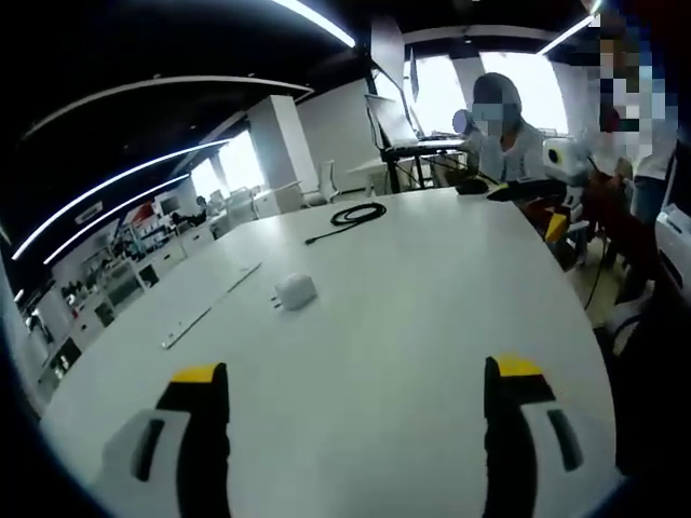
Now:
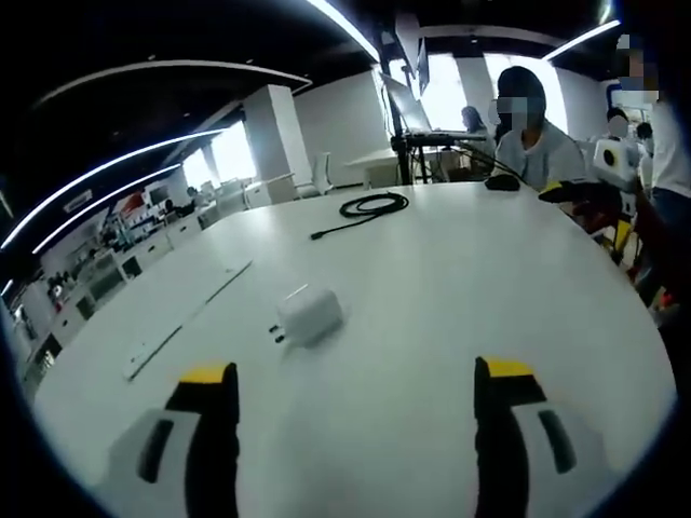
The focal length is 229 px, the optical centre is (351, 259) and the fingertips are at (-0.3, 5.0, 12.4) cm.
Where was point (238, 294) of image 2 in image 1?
[245, 295]
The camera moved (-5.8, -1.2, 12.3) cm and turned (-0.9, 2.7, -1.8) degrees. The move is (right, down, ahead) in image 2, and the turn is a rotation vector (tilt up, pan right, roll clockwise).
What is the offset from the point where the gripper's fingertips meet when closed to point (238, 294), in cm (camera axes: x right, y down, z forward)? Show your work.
In image 1: (245, 295)
Lens distortion: small
Corrected for the turn = (245, 295) rotated by (0.9, -2.7, 1.8) degrees = (231, 289)
Shift in x = 231 - 238 = -7 px, too small to triangulate
Estimated depth ≈ 29.7 cm
Right of the camera ≈ -16.3 cm
Down from the camera ≈ 5.0 cm
Offset = (right, down, depth) - fingertips = (-16.3, 5.0, 29.7) - (-0.3, 5.0, 12.4) = (-16.0, 0.0, 17.3) cm
Between the fingers? no
